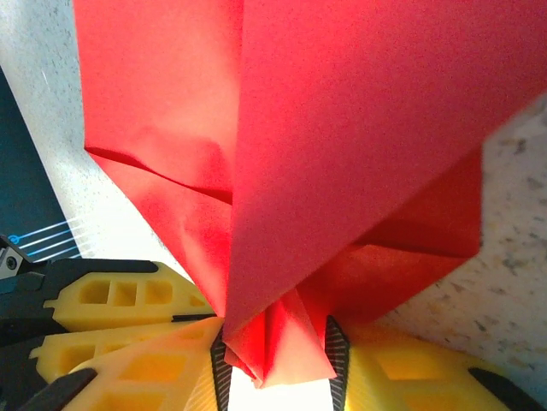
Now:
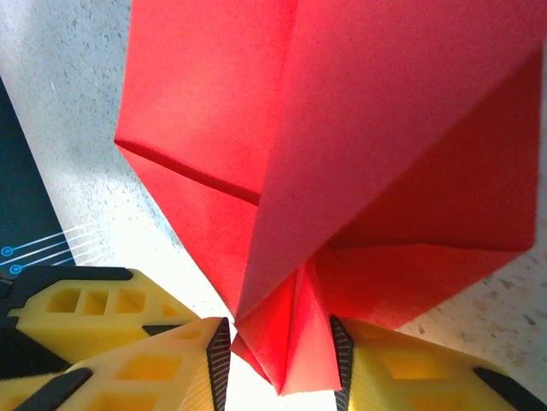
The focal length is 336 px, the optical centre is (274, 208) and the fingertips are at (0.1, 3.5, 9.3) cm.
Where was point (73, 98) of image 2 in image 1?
[62, 88]
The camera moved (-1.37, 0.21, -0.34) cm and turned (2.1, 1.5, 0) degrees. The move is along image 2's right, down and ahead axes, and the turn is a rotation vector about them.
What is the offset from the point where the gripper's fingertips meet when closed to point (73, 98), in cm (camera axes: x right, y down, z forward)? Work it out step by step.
Match in image 1: (62, 88)
Lens distortion: small
Without the rotation = (62, 88) rotated by (-2.1, -1.5, 0) degrees = (52, 100)
Shift in x = 52 − 73 = -21 px
Pixels from centre = 52 − 274 = -222 px
Depth = (focal length × move right − pixels from centre × move ahead) ÷ shift = (336 × (-1.37) − (-222) × (-0.34)) ÷ (-21) = (-460.32 − 75.48) ÷ (-21) = -535.8 ÷ (-21) = 25.5 cm
Right of the camera ≈ -15.5 cm
Down from the camera ≈ -8.5 cm
From the fingertips = (right, down, depth) − fingertips = (-15.5, -8.5, 25.5) − (0.1, 3.5, 9.3) = (-15.6, -12.0, 16.2) cm
Would the fingertips close on that exact spot? no
